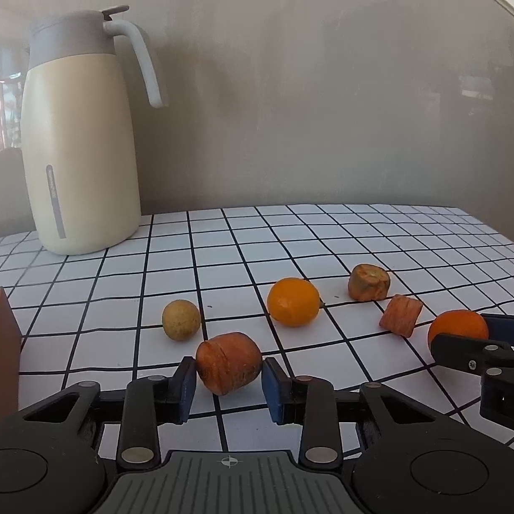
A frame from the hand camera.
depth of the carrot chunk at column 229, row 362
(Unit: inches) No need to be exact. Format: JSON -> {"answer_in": 6}
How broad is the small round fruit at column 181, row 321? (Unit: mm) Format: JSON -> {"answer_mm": 25}
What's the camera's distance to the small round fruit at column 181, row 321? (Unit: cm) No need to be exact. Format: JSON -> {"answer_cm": 19}
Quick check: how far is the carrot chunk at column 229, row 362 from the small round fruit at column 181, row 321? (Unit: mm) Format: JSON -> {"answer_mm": 63}
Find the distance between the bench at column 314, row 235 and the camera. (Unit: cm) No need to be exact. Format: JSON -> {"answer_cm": 35}
